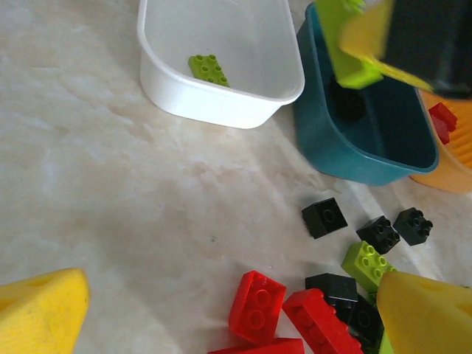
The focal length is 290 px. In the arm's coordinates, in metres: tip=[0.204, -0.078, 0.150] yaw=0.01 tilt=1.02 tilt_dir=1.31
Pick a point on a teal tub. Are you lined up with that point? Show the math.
Teal tub: at (332, 147)
Where the gripper would land if lowered straight down: (153, 313)
Offset right in the image ≈ 0.147 m
Offset up in the image ≈ 0.153 m
Image right, in the arm's axes = (cos(yaw), sin(yaw)) = (cos(0.01), sin(0.01)) = (1.000, 0.010)
Image up, in the arm's axes = (-sin(yaw), cos(yaw)) = (-0.010, 1.000)
Move = offset right × image right + offset up × image up = 0.147 × (1.000, 0.010) + 0.153 × (-0.010, 1.000) = (0.145, 0.154) m
New position = tip + move = (0.204, -0.078) + (0.145, 0.154) = (0.349, 0.076) m
Length of the move = √(0.145² + 0.154²) = 0.212 m
Lined up (within 0.02 m)? 0.212 ≥ 0.02, so no
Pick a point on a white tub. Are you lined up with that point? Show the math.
White tub: at (206, 107)
Where the gripper would land if lowered straight down: (153, 313)
Offset right in the image ≈ 0.019 m
Offset up in the image ≈ 0.172 m
Image right, in the arm's axes = (cos(yaw), sin(yaw)) = (cos(0.01), sin(0.01)) = (1.000, 0.010)
Image up, in the arm's axes = (-sin(yaw), cos(yaw)) = (-0.010, 1.000)
Move = offset right × image right + offset up × image up = 0.019 × (1.000, 0.010) + 0.172 × (-0.010, 1.000) = (0.017, 0.172) m
New position = tip + move = (0.204, -0.078) + (0.017, 0.172) = (0.221, 0.094) m
Length of the move = √(0.017² + 0.172²) = 0.173 m
Lined up (within 0.02 m)? 0.173 ≥ 0.02, so no
